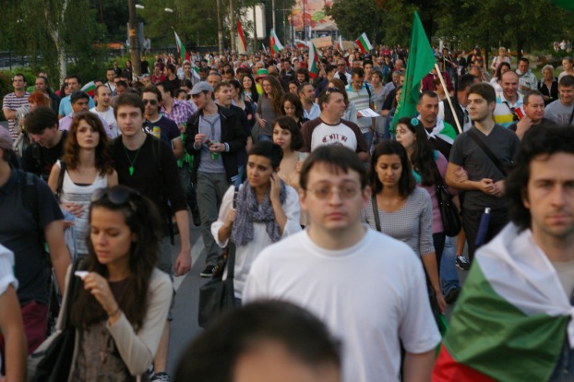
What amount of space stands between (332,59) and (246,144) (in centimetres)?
3032

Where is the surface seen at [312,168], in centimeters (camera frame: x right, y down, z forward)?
(10, -9, 379)

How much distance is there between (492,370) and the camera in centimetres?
346

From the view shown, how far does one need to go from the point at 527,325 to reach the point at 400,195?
2.78 meters

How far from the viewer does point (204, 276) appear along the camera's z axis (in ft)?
31.8

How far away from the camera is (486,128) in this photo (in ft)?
25.3

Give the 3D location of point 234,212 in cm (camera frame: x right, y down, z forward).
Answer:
(-33, 14, 602)

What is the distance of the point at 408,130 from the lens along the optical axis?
7714 millimetres

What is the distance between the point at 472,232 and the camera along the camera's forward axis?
7.79 meters

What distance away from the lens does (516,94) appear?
1144 cm

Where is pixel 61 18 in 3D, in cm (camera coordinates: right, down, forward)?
(-749, -571, 3160)

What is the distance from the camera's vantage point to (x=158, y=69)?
26.6 metres

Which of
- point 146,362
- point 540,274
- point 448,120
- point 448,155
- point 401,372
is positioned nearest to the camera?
point 540,274

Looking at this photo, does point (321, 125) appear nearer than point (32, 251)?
No

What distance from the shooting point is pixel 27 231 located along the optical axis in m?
4.95

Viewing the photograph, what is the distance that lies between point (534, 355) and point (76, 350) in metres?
1.93

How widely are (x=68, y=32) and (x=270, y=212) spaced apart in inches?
1111

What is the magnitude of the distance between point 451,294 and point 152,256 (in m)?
4.65

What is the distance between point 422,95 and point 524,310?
636cm

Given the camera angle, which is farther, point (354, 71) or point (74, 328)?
point (354, 71)

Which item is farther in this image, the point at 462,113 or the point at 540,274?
the point at 462,113

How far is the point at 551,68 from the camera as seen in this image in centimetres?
1659

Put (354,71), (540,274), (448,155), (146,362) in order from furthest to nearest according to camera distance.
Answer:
(354,71)
(448,155)
(146,362)
(540,274)
